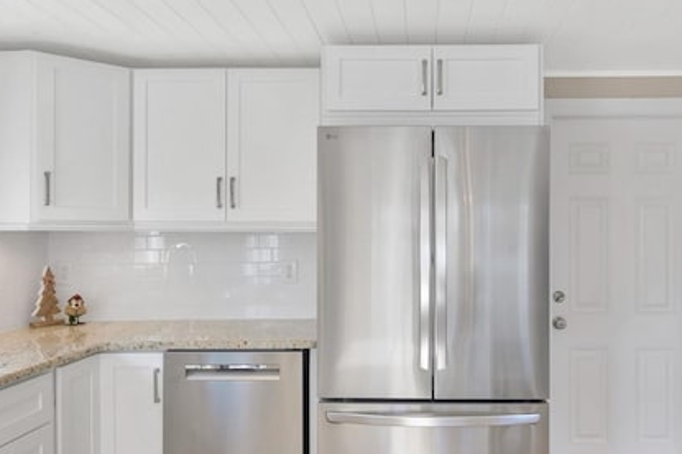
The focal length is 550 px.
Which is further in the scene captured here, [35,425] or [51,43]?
[51,43]

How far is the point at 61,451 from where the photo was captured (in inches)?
90.0

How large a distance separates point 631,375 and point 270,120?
2302 millimetres

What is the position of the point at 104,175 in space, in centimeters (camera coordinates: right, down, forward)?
(-113, -25, 283)

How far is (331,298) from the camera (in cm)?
221

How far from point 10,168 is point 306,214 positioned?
1320 mm

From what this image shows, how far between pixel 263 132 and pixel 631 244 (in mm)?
2006

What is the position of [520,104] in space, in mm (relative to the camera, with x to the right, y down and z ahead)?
(772, -527, 2294)

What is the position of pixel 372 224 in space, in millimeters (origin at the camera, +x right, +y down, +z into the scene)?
(130, -9, 2198)

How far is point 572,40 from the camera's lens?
2.35 m

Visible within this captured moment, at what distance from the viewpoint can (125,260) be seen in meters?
3.16

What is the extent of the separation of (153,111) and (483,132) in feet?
5.48

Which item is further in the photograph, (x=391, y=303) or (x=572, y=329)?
(x=572, y=329)

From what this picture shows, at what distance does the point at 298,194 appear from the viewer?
278 cm

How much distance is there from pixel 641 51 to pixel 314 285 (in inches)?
80.0

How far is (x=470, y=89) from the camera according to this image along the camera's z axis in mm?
2331

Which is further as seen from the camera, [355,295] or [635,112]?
[635,112]

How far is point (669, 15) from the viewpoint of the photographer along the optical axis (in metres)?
2.05

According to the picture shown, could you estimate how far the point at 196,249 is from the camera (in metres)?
3.14

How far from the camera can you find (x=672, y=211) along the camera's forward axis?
273 centimetres

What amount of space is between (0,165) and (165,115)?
0.73m
